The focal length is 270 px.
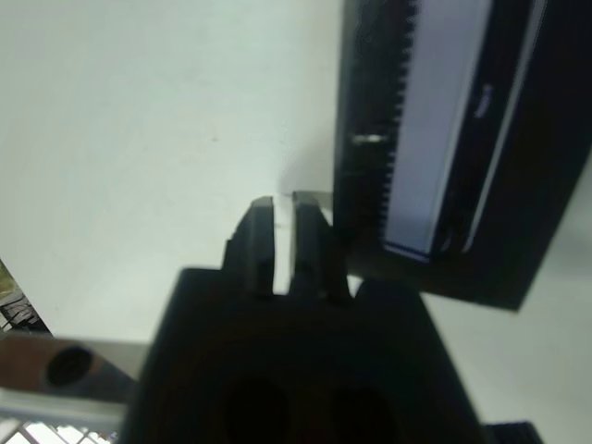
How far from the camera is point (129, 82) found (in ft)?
0.41

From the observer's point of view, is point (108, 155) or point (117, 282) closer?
point (108, 155)

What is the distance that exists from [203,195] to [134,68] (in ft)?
0.20

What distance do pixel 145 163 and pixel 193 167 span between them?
0.03 m

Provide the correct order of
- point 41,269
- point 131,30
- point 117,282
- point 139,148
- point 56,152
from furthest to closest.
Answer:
1. point 41,269
2. point 117,282
3. point 56,152
4. point 139,148
5. point 131,30

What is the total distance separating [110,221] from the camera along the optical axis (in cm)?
18.7

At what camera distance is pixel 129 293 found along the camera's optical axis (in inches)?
8.89

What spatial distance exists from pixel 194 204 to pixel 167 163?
0.02 meters

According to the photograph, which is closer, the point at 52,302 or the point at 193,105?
the point at 193,105

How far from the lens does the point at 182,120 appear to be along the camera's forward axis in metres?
0.12

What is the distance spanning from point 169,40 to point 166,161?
0.05 metres

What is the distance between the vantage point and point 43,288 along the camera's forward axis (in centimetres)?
32.5

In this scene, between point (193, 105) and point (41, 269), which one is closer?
point (193, 105)

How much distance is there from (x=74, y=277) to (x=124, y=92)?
0.22m

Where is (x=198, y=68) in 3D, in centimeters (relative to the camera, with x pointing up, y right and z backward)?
(6.1, -3.3, -10.6)

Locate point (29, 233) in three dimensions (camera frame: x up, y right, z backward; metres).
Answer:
(-0.010, -0.249, -0.264)

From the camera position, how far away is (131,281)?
21.4cm

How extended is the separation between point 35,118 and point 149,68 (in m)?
0.12

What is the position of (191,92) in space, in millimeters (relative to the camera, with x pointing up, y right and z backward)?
(54, -37, -113)

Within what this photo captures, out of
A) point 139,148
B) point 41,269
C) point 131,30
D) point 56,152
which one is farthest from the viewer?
point 41,269

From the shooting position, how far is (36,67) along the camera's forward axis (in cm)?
14.7

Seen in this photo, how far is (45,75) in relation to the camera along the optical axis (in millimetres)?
147

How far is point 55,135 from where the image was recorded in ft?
0.56
